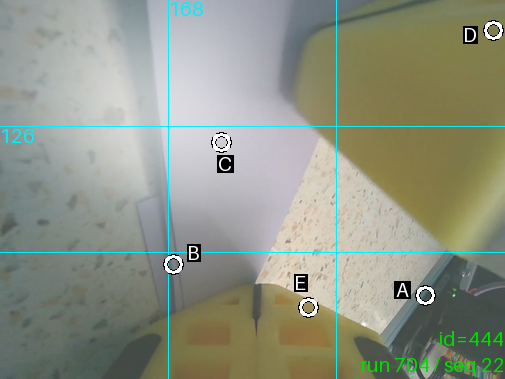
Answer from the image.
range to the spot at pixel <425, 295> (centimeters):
31.2
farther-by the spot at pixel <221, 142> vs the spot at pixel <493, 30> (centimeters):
2.8
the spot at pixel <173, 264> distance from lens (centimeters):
6.9
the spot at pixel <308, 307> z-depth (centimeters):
7.4
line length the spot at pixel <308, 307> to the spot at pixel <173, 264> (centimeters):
3.4
